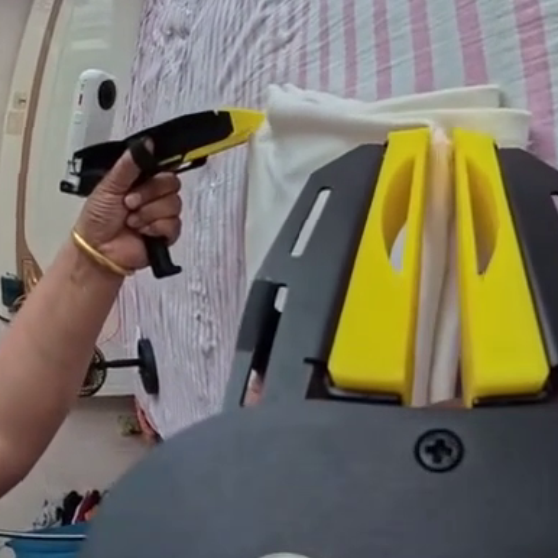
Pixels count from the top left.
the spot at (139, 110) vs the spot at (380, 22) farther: the spot at (139, 110)
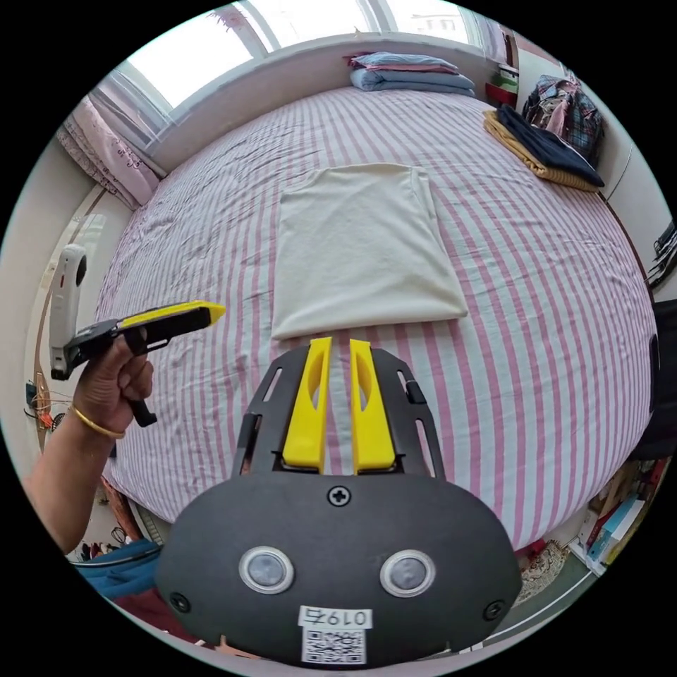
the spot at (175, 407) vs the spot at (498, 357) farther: the spot at (175, 407)
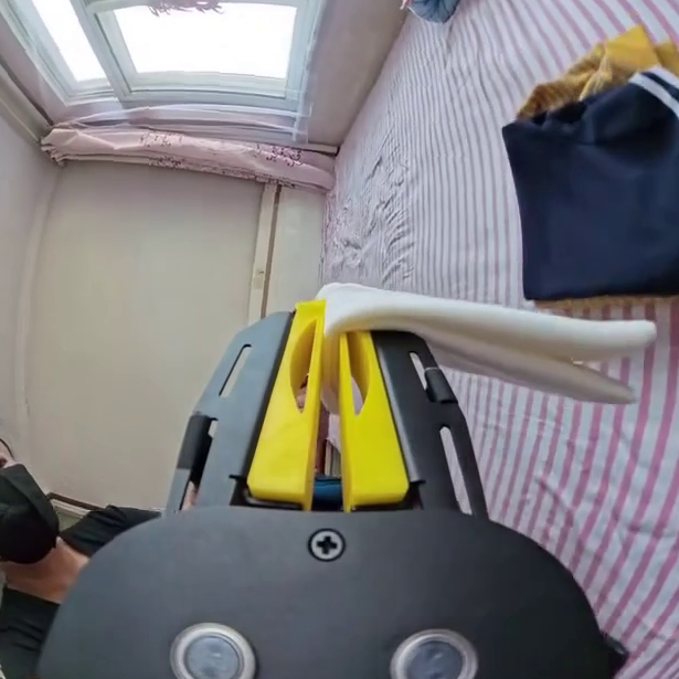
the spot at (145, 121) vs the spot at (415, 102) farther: the spot at (145, 121)
